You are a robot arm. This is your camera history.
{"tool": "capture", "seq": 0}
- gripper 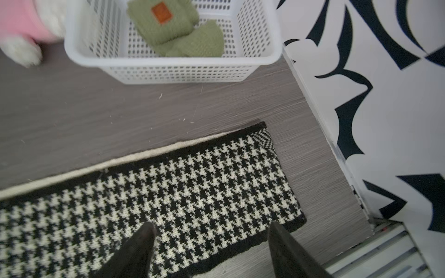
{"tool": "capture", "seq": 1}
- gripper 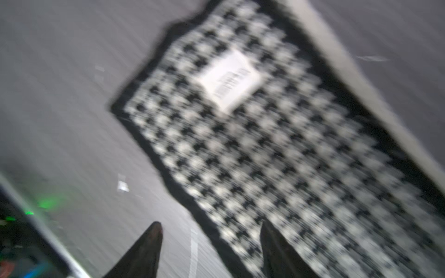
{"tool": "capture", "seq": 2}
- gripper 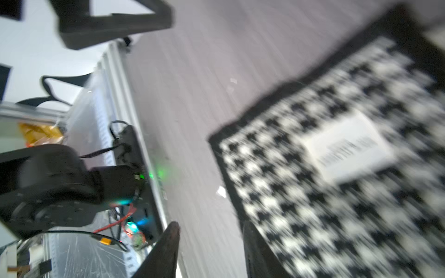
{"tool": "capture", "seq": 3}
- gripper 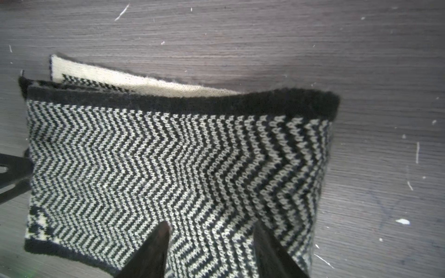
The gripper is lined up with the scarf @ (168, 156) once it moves 48mm to the left and 7mm up.
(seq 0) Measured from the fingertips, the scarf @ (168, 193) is 215mm away.
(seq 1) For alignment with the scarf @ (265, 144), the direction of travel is right.
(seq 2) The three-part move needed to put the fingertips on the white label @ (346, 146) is 111mm to the right, 22mm up and 57mm forward.
